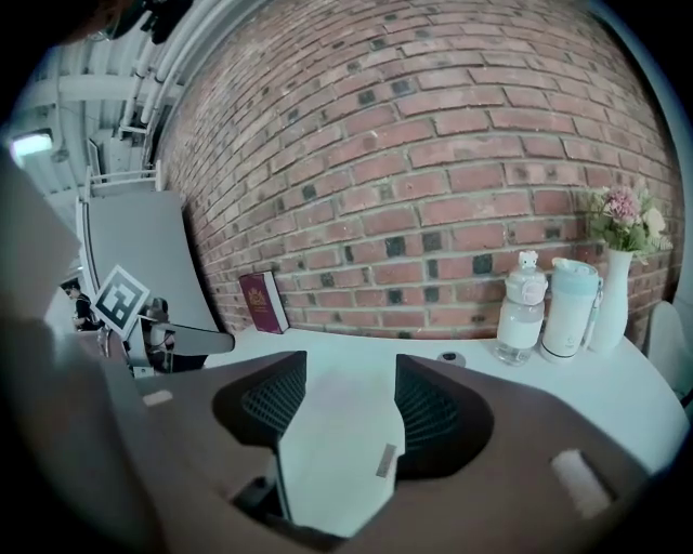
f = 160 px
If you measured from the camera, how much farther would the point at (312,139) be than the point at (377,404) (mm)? 91 millimeters.
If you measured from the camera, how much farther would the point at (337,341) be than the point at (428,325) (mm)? 79 millimeters.
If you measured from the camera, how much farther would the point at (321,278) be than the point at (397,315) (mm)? 58 millimeters.
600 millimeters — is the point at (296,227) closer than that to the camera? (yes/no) Yes.
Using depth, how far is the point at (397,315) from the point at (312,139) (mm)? 485 millimeters.
